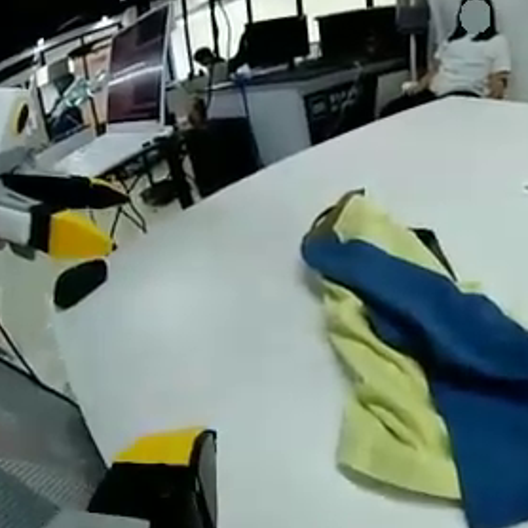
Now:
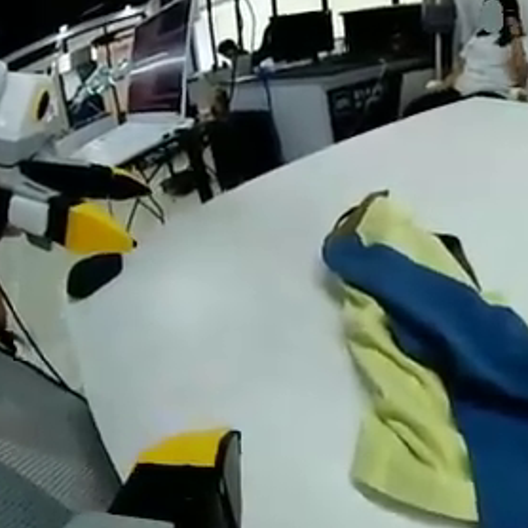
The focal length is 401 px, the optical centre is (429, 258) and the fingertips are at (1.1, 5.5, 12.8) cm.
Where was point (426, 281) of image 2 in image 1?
[402, 273]
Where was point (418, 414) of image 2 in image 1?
[399, 399]
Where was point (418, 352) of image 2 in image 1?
[397, 340]
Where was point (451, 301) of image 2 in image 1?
[427, 290]
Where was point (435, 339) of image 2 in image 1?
[413, 327]
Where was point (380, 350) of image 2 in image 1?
[360, 339]
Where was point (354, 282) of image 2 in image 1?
[332, 277]
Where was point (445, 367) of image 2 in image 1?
[424, 354]
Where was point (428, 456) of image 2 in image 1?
[409, 438]
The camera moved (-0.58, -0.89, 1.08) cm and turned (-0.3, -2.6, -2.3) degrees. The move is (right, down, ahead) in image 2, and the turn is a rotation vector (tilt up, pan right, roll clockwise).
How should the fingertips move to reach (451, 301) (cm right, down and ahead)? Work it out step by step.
Same point in image 1: (427, 290)
Lens distortion: too large to triangulate
Depth ≈ 30.4 cm
Right of the camera = (x - centre x) · depth / focal length = (451 - 429) · 30.4 / 401 = 1.7 cm
Down from the camera = (y - centre y) · depth / focal length = (301 - 258) · 30.4 / 401 = 3.3 cm
Offset = (right, down, depth) - fingertips = (1.7, 3.3, 30.4) - (1.1, 5.5, 12.8) = (0.6, -2.2, 17.6) cm
If I closed now, would that point be between the fingertips? no
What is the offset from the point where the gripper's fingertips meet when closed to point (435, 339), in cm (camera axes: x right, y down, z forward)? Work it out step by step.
Same point in image 1: (413, 327)
Lens distortion: small
Corrected for the turn = (413, 327) rotated by (0.3, 2.6, 2.3) degrees = (428, 324)
Parallax in y = 324 - 339 = -15 px
Pixels from centre = 324 - 258 = 66 px
Depth = (focal length · move down - pixels from centre · move ahead) / parallax = (401 · (-0.89) - 66 · 1.08) / (-15) = (-356.89 - 71.28) / (-15) = -428.17 / (-15) = 28.5 cm
Right of the camera = (x - centre x) · depth / focal length = (435 - 429) · 28.5 / 401 = 0.4 cm
Down from the camera = (y - centre y) · depth / focal length = (339 - 258) · 28.5 / 401 = 5.8 cm
Offset = (right, down, depth) - fingertips = (0.4, 5.8, 28.5) - (1.1, 5.5, 12.8) = (-0.7, 0.3, 15.7) cm
If I closed now, would that point be between the fingertips? no
